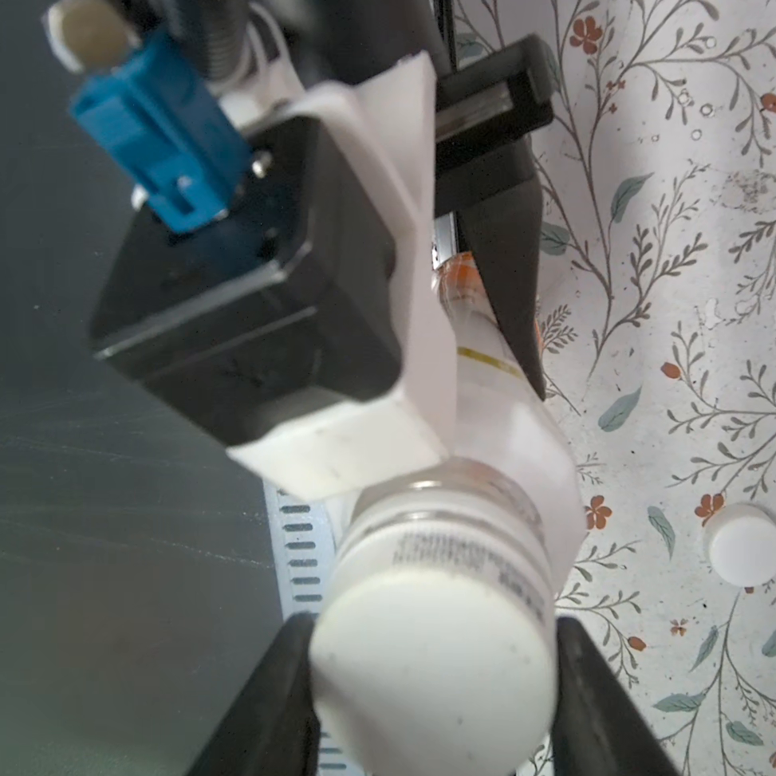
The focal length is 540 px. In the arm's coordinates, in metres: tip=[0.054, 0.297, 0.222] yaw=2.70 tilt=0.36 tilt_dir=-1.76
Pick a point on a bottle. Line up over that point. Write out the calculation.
Bottle: pixel (432, 652)
Spot straight below the gripper: (472, 399)
Error right in the image ≈ 0.001 m
Error up in the image ≈ 0.013 m, ignoring height (the point only appears below the landing spot because of the viewpoint)
Image right, in the arm's axes = (cos(yaw), sin(yaw)) = (cos(2.70), sin(2.70)) = (-0.904, 0.427)
Image up, in the arm's axes = (-sin(yaw), cos(yaw)) = (-0.427, -0.904)
Move = error right * image right + error up * image up = 0.001 * (-0.904, 0.427) + 0.013 * (-0.427, -0.904) = (-0.006, -0.011) m
New position = tip + move = (0.054, 0.297) + (-0.006, -0.011) = (0.048, 0.286) m
Distance to move = sqrt((-0.006)^2 + (-0.011)^2) = 0.013 m
Lined up before the move (within 0.02 m)? 0.013 < 0.02, so yes
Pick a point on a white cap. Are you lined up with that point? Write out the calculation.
White cap: pixel (746, 543)
Spot straight below the gripper: (472, 399)
Error right in the image ≈ 0.148 m
Error up in the image ≈ -0.068 m
Image right, in the arm's axes = (cos(yaw), sin(yaw)) = (cos(2.70), sin(2.70)) = (-0.904, 0.427)
Image up, in the arm's axes = (-sin(yaw), cos(yaw)) = (-0.427, -0.904)
Move = error right * image right + error up * image up = 0.148 * (-0.904, 0.427) + (-0.068) * (-0.427, -0.904) = (-0.105, 0.125) m
New position = tip + move = (0.054, 0.297) + (-0.105, 0.125) = (-0.051, 0.422) m
Distance to move = sqrt((-0.105)^2 + 0.125^2) = 0.163 m
Lined up (within 0.02 m)? 0.163 >= 0.02, so no
